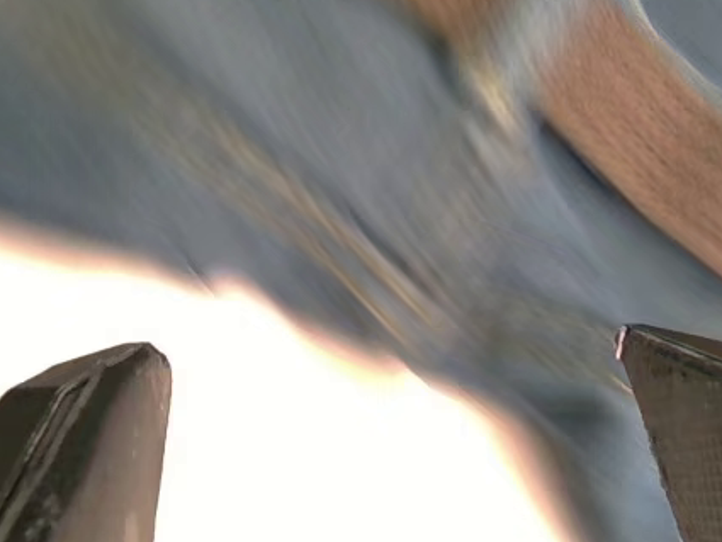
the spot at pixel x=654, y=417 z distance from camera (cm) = 9.0
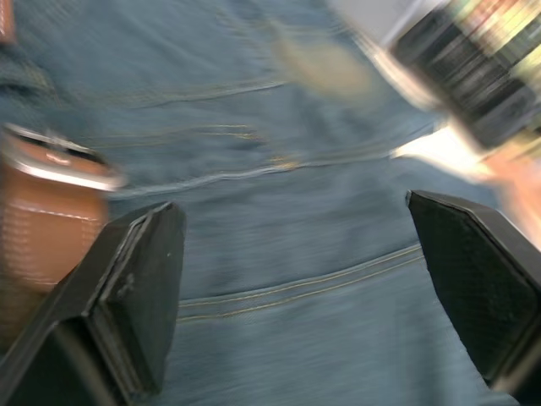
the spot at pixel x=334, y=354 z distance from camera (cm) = 17.4
